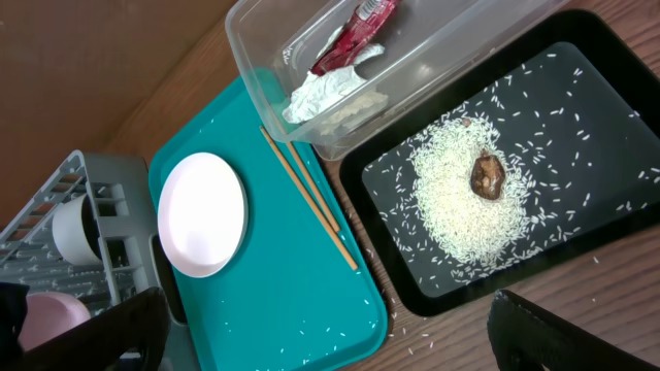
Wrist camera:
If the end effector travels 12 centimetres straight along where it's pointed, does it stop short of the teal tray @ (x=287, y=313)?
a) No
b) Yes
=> b
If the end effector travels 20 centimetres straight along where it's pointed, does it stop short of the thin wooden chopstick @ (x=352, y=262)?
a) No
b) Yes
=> b
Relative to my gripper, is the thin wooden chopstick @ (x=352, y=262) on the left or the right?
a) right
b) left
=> a
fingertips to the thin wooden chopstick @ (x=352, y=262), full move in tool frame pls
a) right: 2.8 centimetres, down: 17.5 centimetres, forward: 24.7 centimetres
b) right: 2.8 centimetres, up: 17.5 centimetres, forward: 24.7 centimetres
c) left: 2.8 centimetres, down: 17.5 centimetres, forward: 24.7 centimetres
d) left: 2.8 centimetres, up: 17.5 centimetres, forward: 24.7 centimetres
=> a
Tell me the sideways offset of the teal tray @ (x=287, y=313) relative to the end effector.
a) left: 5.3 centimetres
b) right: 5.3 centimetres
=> a
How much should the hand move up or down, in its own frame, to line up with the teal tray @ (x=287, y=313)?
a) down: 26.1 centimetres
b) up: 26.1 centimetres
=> a
